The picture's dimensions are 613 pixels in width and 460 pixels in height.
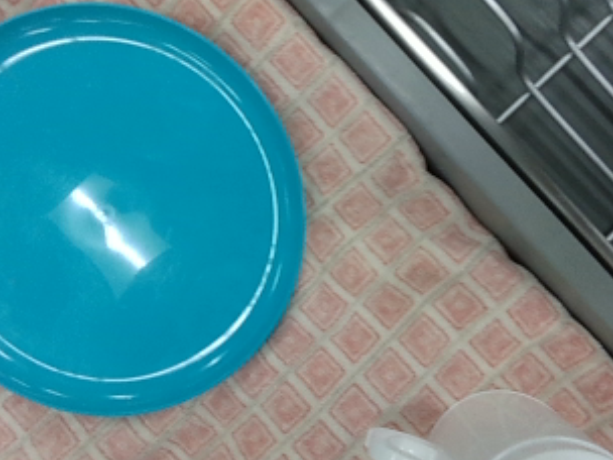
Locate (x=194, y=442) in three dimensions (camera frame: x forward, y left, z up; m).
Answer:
(0.290, 0.052, -0.099)

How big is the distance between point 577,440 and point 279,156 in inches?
6.22

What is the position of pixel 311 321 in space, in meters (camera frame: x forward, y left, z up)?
(0.278, -0.002, -0.041)

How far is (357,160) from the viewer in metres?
0.270

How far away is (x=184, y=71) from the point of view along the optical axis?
0.270 m

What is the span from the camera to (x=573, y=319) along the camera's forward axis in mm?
271

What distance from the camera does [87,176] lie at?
0.275m

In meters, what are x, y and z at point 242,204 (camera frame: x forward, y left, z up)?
(0.273, 0.028, 0.011)

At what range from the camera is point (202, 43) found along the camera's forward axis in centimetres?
26.3

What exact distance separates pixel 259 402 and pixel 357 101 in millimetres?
141

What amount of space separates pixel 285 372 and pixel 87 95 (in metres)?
0.150

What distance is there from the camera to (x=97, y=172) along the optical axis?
0.275 metres

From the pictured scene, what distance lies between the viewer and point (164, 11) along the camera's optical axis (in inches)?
10.71

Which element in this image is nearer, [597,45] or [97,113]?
[97,113]

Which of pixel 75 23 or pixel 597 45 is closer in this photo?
pixel 75 23

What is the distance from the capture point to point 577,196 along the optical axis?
33.7 centimetres

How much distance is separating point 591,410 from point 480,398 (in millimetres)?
48

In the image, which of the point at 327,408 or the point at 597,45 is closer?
the point at 327,408

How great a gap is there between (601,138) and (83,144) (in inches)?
10.52

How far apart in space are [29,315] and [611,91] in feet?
1.008

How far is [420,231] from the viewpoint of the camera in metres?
0.275
